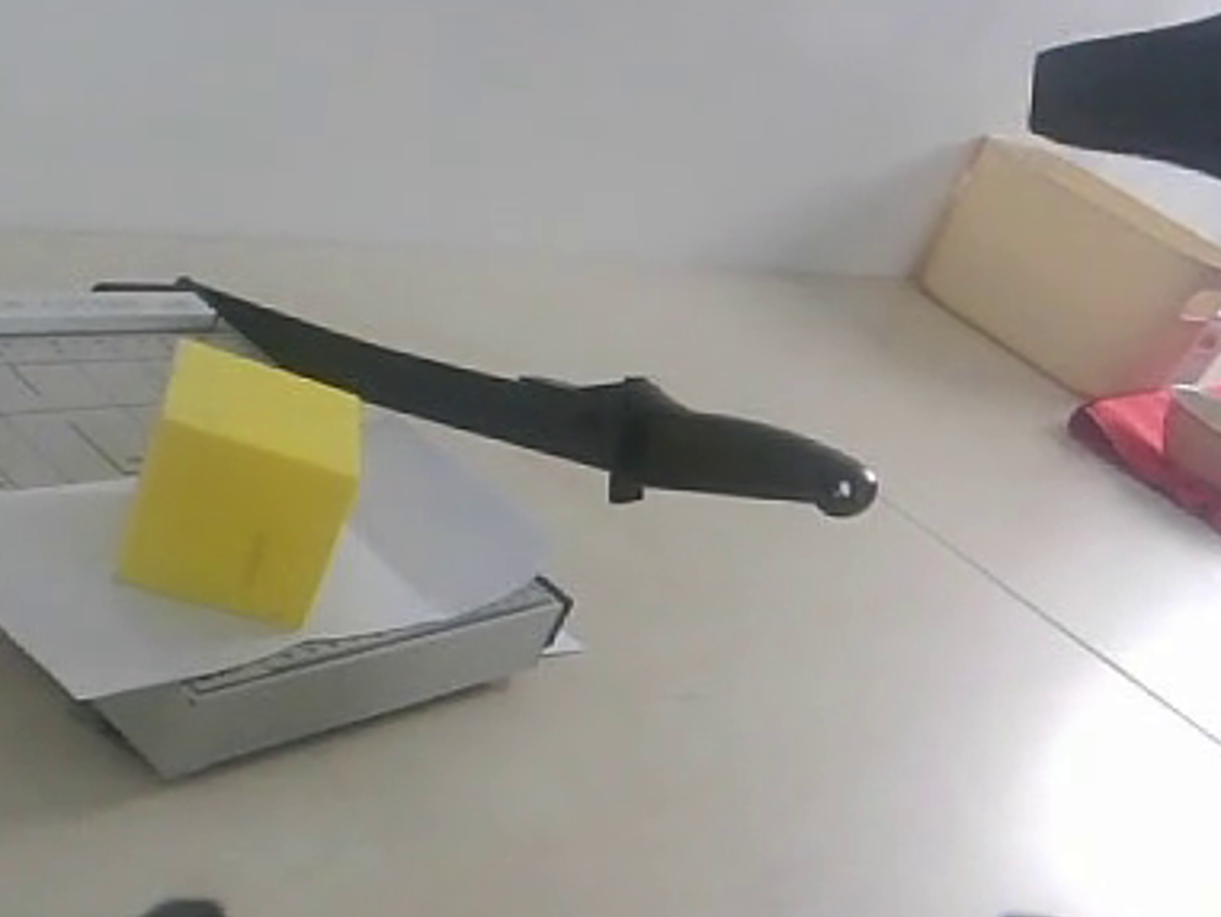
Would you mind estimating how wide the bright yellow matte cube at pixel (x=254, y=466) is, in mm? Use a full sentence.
To fit around the bright yellow matte cube at pixel (x=254, y=466), the fingers should spread 61 mm.
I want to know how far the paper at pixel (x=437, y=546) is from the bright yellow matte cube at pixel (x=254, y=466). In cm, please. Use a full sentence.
Going straight from the paper at pixel (x=437, y=546) to the bright yellow matte cube at pixel (x=254, y=466) covers 11.9 cm.
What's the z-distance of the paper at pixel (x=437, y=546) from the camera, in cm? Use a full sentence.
The paper at pixel (x=437, y=546) appears at a camera distance of 57.7 cm.
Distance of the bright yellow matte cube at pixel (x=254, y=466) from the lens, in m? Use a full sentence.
Seen from the camera, the bright yellow matte cube at pixel (x=254, y=466) lies at a depth of 0.467 m.
